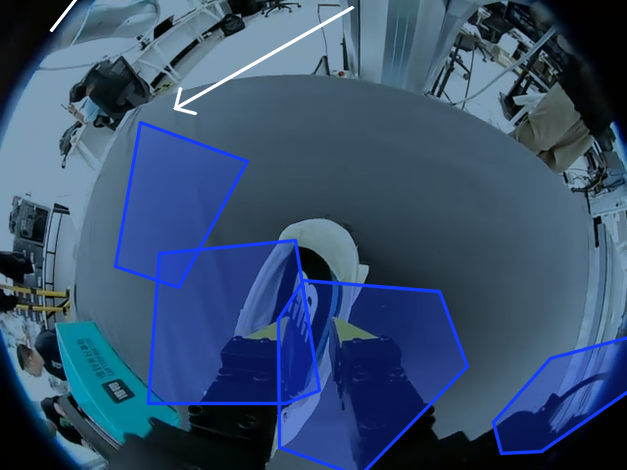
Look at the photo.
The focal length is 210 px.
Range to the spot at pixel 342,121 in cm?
26.2

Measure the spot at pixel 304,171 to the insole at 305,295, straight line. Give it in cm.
16.8

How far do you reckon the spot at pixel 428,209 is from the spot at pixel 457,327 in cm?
15.2

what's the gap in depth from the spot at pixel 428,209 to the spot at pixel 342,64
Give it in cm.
55.1

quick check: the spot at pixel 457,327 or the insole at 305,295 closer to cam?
insole at 305,295

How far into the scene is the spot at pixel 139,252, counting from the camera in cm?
27.2

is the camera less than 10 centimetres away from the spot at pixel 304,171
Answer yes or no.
No

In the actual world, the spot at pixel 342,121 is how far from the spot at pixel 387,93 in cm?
10.8

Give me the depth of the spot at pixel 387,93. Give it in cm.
26.4

